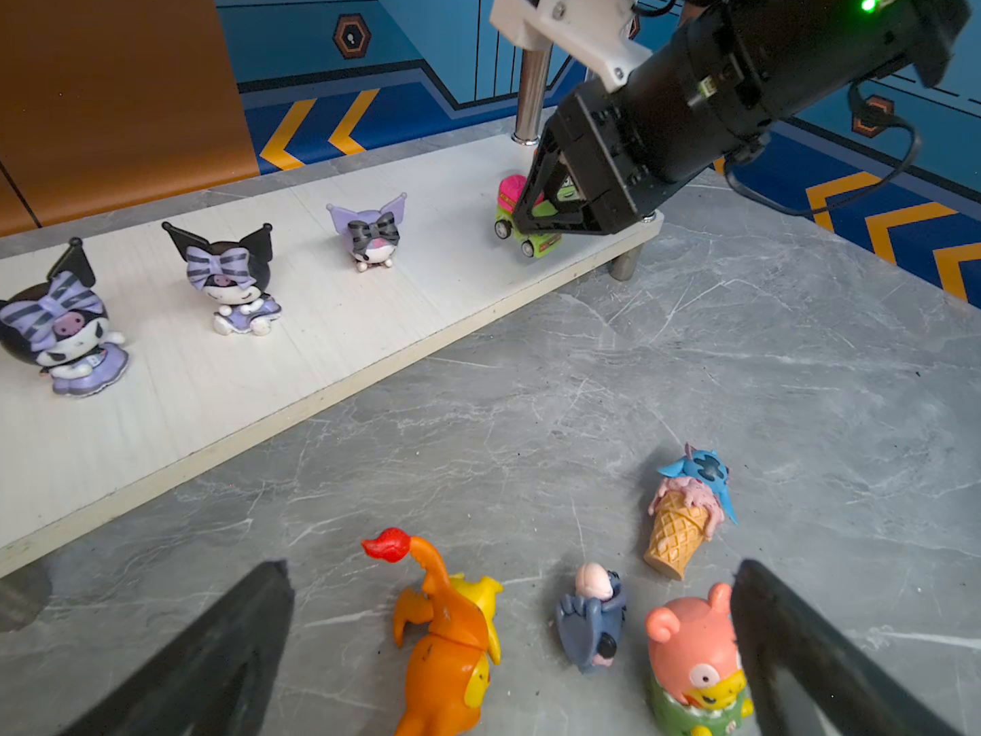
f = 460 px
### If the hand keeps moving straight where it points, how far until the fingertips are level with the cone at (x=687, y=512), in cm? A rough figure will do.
13 cm

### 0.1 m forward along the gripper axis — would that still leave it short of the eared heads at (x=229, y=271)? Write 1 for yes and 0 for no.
1

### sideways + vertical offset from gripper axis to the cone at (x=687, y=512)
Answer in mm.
right: 103 mm, down: 118 mm

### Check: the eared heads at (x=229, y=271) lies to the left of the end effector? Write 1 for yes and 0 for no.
1

